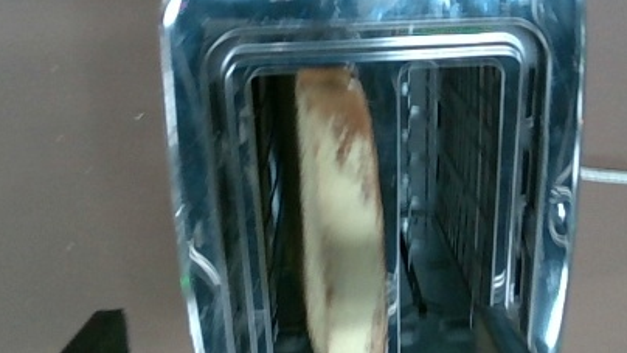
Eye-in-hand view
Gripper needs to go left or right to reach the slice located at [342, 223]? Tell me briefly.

The answer is right.

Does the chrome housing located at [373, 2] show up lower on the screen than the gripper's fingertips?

No.

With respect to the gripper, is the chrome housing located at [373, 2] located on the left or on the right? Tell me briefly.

My answer: right.

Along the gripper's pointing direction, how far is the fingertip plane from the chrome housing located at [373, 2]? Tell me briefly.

41 mm from the fingertips.

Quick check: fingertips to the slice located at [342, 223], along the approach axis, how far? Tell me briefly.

31 mm forward.

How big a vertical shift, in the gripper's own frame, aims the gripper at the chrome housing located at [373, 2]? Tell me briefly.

You need 87 mm up.

